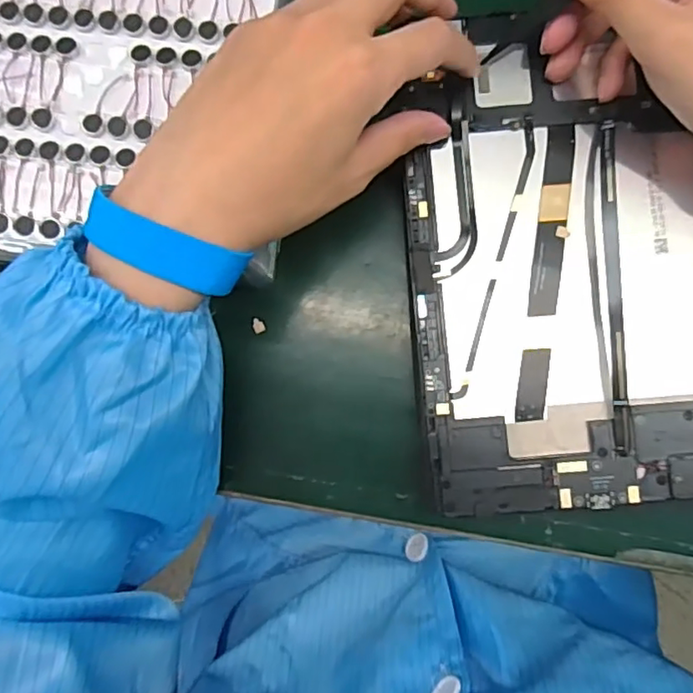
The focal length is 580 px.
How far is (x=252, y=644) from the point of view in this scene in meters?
0.357

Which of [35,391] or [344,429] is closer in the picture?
[35,391]

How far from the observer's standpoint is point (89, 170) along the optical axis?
0.277 m

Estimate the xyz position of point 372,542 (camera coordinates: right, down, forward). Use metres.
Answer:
(0.021, 0.145, 0.439)

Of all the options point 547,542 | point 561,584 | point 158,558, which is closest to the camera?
point 547,542

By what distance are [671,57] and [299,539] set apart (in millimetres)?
389

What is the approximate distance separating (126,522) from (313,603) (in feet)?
0.485

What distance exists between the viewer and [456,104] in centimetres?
27.5

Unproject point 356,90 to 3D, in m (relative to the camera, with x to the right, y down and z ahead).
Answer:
(0.004, -0.096, 0.215)

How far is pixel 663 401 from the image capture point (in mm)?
269

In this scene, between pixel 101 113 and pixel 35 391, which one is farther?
pixel 101 113

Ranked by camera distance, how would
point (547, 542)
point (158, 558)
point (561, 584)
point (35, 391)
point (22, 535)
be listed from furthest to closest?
point (561, 584) > point (158, 558) > point (547, 542) > point (22, 535) > point (35, 391)

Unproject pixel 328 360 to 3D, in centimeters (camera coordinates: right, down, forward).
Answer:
(-0.8, 0.7, 30.3)

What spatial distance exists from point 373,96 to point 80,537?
0.225 meters

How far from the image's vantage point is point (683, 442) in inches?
10.25

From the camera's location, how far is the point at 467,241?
278 millimetres

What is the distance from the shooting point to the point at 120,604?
0.310 metres

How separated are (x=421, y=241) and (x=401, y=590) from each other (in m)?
0.239

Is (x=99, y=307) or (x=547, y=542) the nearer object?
(x=99, y=307)

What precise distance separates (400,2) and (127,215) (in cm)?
13.9

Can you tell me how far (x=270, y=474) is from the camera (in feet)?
0.993

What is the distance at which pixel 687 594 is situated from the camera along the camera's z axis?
3.096 ft

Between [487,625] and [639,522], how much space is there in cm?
11.1
